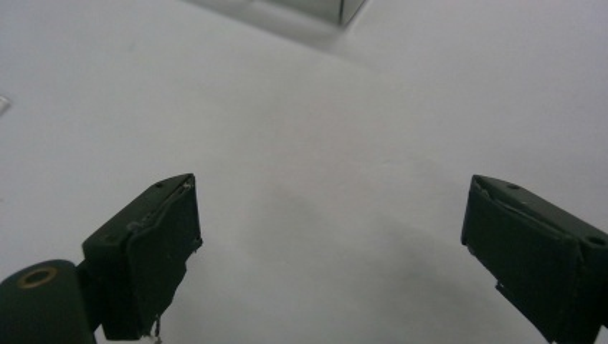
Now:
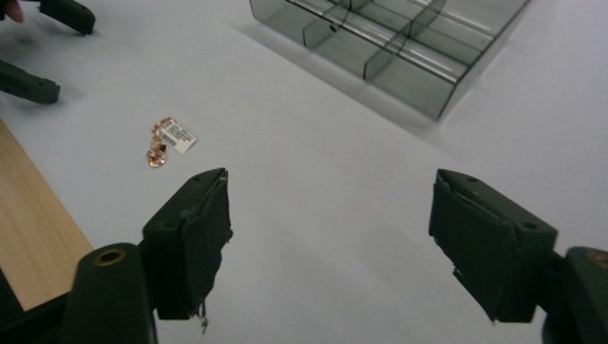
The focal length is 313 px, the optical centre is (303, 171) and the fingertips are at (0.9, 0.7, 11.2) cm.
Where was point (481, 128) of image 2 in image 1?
[397, 29]
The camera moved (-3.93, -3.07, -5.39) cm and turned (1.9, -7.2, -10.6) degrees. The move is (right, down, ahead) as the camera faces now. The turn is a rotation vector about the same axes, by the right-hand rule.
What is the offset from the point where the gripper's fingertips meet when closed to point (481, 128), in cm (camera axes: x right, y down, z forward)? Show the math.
Same point in image 1: (397, 29)
Lens distortion: small
Corrected for the turn = (397, 29) rotated by (-1.9, 7.2, 10.6) degrees = (465, 58)
Disparity in y = 58 - 128 = -70 px
Pixels from centre = 58 - 171 = -113 px
Depth = (focal length × move down - pixels from centre × move ahead) / disparity = (313 × (-3.07) - (-113) × (-5.39)) / (-70) = (-960.91 - 609.07) / (-70) = -1569.98 / (-70) = 22.4 cm
Right of the camera = (x - centre x) × depth / focal length = (481 - 303) × 22.4 / 313 = 12.7 cm
Down from the camera = (y - centre y) × depth / focal length = (128 - 171) × 22.4 / 313 = -3.1 cm
Offset = (right, down, depth) - fingertips = (12.7, -3.1, 22.4) - (0.9, 0.7, 11.2) = (11.8, -3.8, 11.2) cm
Between the fingers? no
